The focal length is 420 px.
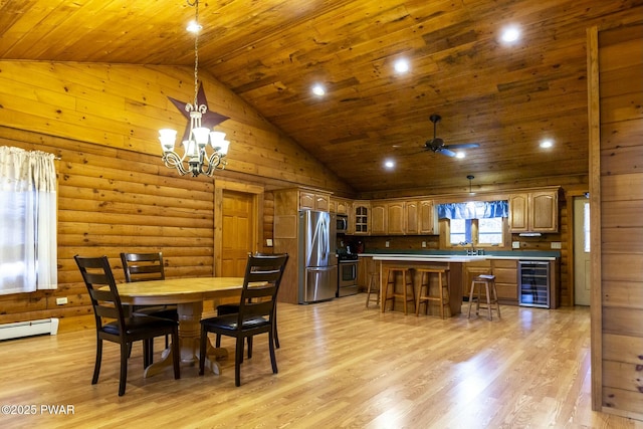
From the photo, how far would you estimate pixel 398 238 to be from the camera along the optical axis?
9.52m

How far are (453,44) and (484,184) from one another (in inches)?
156

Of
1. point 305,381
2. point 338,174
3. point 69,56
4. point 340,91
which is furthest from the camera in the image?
point 338,174

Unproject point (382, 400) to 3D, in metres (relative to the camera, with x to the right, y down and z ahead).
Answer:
(0.42, 1.29, 2.89)

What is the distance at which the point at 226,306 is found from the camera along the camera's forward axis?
397cm

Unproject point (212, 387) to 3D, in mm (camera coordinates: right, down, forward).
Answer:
(-815, 1292, 3107)

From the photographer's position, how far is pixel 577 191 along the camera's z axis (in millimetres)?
7438

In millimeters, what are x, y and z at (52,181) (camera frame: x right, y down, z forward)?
(-3100, -382, 4793)

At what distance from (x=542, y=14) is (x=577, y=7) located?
329 millimetres

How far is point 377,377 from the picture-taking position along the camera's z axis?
11.1 feet

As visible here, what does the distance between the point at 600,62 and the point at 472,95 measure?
10.9ft

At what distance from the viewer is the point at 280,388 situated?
10.2 ft

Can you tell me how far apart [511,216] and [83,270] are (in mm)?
7121

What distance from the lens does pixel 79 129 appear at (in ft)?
16.7

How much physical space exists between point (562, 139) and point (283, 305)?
17.4 ft

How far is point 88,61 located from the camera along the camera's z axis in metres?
5.17

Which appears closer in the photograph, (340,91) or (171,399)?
(171,399)

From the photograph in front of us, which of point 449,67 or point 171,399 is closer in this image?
point 171,399

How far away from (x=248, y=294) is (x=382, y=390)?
1.23m

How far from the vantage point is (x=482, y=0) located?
14.4ft

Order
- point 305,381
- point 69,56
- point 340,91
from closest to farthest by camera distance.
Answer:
1. point 305,381
2. point 69,56
3. point 340,91

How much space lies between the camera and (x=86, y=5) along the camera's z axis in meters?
3.57

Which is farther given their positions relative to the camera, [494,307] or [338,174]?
[338,174]
